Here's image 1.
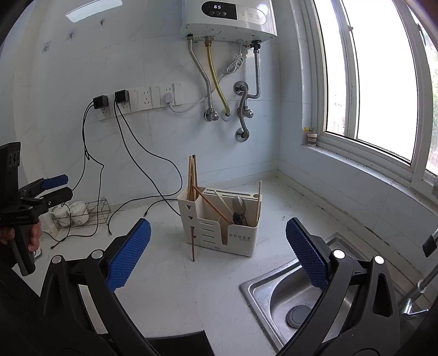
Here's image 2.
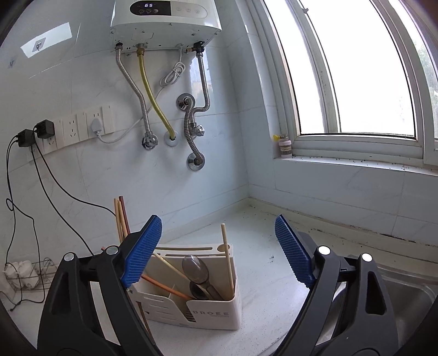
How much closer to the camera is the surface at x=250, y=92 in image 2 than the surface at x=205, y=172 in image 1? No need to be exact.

0.19 m

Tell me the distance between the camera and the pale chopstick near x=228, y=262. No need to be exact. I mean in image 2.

about 0.21 m

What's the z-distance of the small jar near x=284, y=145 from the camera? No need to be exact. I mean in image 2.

about 0.53 m

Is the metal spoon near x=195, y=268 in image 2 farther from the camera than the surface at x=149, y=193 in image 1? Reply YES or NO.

NO

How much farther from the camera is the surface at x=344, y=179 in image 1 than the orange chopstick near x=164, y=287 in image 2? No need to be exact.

0.30 m

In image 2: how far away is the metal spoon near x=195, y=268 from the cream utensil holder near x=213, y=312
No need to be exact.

about 0.08 m

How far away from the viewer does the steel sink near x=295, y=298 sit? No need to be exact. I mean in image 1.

about 0.37 m

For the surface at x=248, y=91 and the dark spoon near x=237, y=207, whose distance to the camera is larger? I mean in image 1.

the surface at x=248, y=91

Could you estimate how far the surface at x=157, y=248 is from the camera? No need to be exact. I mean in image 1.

about 0.47 m

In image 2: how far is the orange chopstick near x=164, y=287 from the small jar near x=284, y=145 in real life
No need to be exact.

about 0.53 m

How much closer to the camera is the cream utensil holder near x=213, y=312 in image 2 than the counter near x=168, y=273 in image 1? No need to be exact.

0.19 m

